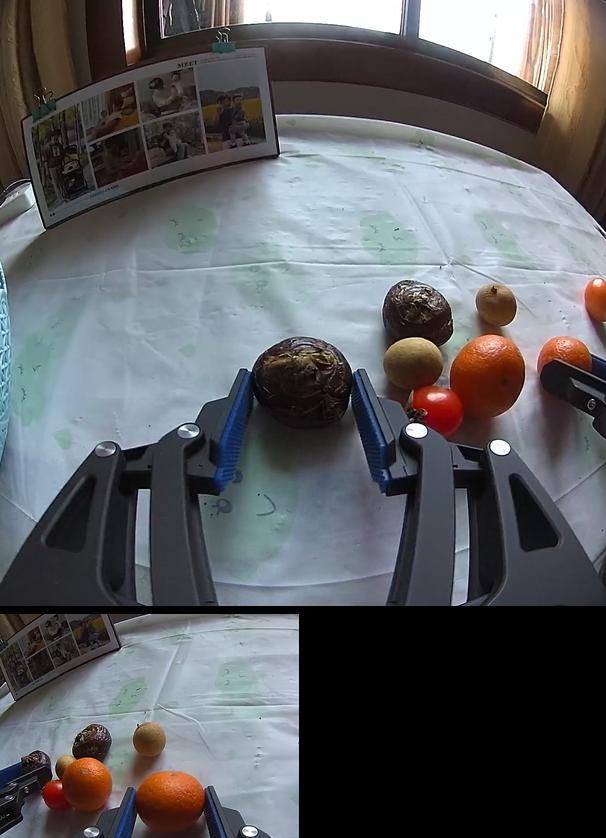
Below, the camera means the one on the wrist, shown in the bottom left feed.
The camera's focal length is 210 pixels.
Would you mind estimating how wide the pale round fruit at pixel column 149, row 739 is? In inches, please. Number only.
1.0
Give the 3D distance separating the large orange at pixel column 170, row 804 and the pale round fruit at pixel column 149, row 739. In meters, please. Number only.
0.064
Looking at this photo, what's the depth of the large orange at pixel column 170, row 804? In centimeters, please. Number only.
10.2
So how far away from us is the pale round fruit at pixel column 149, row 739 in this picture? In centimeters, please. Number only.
15.5
